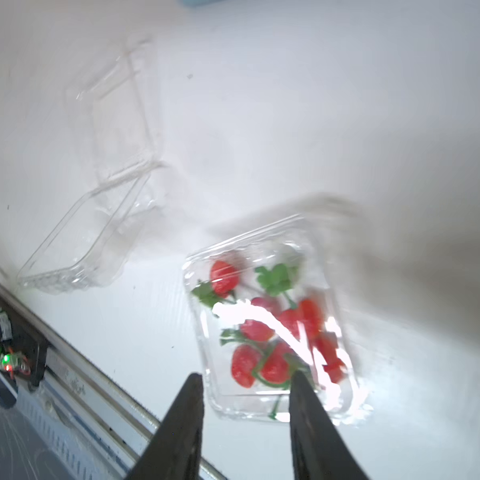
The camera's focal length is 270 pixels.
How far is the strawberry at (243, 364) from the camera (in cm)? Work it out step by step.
Actual size ≈ 3.0 cm
Edge pixels: (239, 384), (249, 345)
Size in pixels = √((249 - 239)² + (384 - 345)²) = 40 px
Depth = focal length × actual size / size in pixels = 270 × 3.0 / 40 = 20.2 cm
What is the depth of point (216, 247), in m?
0.211
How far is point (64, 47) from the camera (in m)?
0.309
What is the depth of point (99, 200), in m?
0.281
